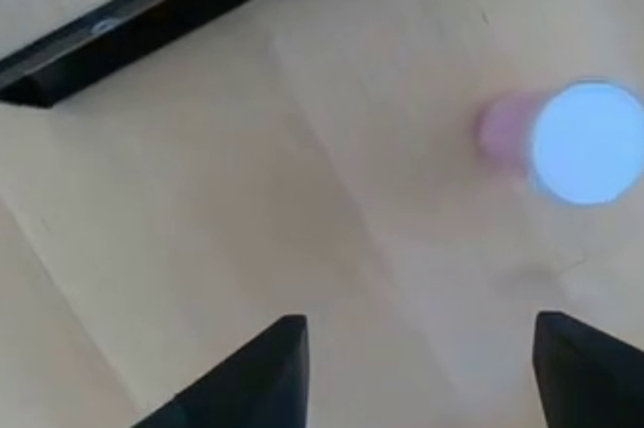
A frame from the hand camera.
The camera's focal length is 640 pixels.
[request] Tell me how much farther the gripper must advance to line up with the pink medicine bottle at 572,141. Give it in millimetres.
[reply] 38
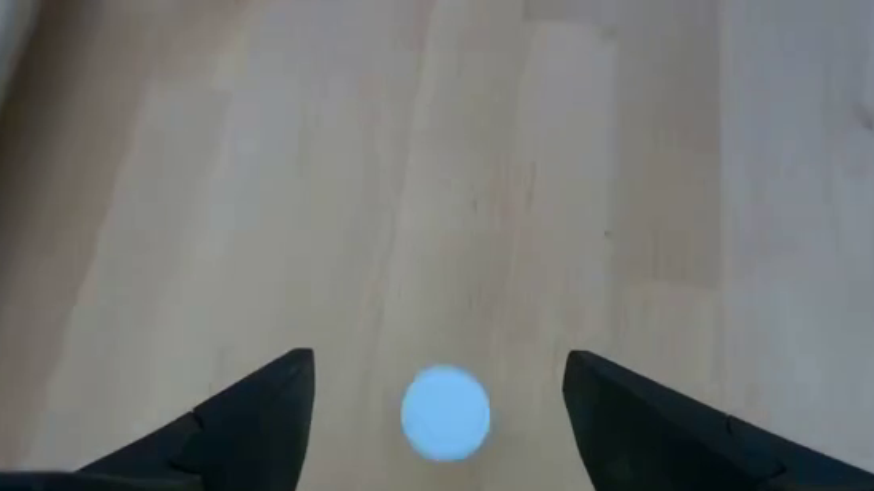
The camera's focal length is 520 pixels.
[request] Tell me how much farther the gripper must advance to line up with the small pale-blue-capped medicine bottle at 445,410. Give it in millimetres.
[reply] 35
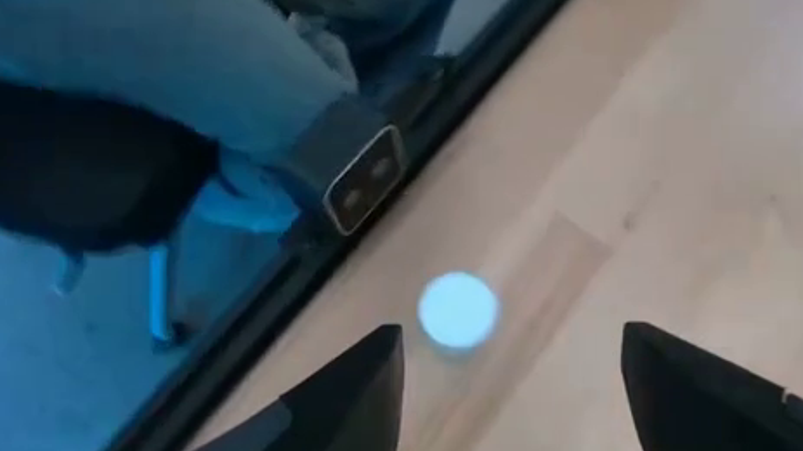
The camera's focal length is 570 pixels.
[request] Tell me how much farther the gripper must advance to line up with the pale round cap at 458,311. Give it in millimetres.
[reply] 86
